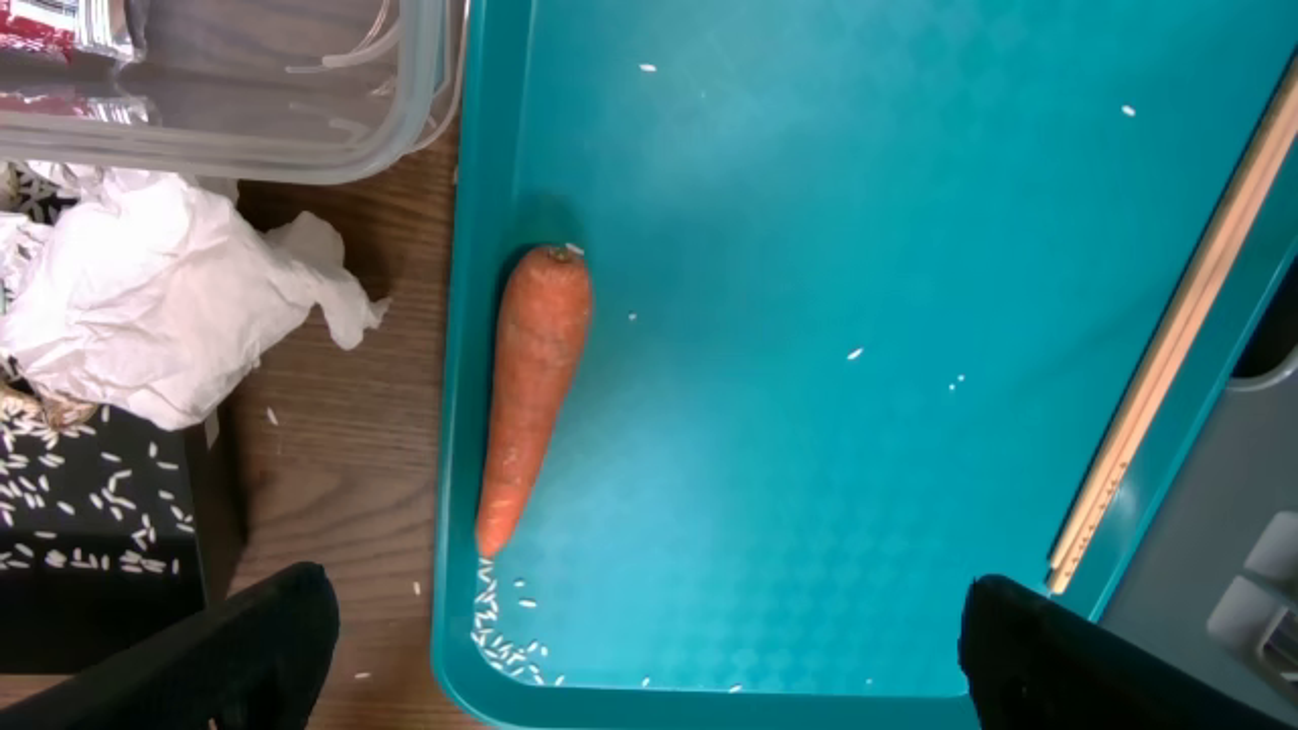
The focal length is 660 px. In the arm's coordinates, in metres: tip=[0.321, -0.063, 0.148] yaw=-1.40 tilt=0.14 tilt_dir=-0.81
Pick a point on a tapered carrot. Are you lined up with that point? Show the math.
Tapered carrot: at (548, 303)
Going straight down, the gripper lands at: (598, 303)
Gap right in the image ≈ -0.017 m
Gap up in the image ≈ 0.008 m
Image right, in the arm's axes = (cos(yaw), sin(yaw)) = (cos(-1.40), sin(-1.40)) = (0.170, -0.985)
Image up, in the arm's axes = (-sin(yaw), cos(yaw)) = (0.985, 0.170)
Move = gap right * image right + gap up * image up = -0.017 * (0.170, -0.985) + 0.008 * (0.985, 0.170) = (0.005, 0.018) m
Target = tip + move = (0.321, -0.063) + (0.005, 0.018) = (0.326, -0.045) m
Distance to move = sqrt(0.005^2 + 0.018^2) = 0.019 m
Lined up (within 0.02 m)? 0.019 < 0.02, so yes
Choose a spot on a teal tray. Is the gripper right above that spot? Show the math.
Teal tray: at (881, 191)
Going straight down, the gripper lands at: (598, 303)
Gap right in the image ≈ 0.099 m
Gap up in the image ≈ 0.039 m
Image right, in the arm's axes = (cos(yaw), sin(yaw)) = (cos(-1.40), sin(-1.40)) = (0.170, -0.985)
Image up, in the arm's axes = (-sin(yaw), cos(yaw)) = (0.985, 0.170)
Move = gap right * image right + gap up * image up = 0.099 * (0.170, -0.985) + 0.039 * (0.985, 0.170) = (0.055, -0.091) m
Target = tip + move = (0.321, -0.063) + (0.055, -0.091) = (0.376, -0.154) m
Distance to move = sqrt(0.055^2 + (-0.091)^2) = 0.106 m
Lined up (within 0.02 m)? 0.106 >= 0.02, so no
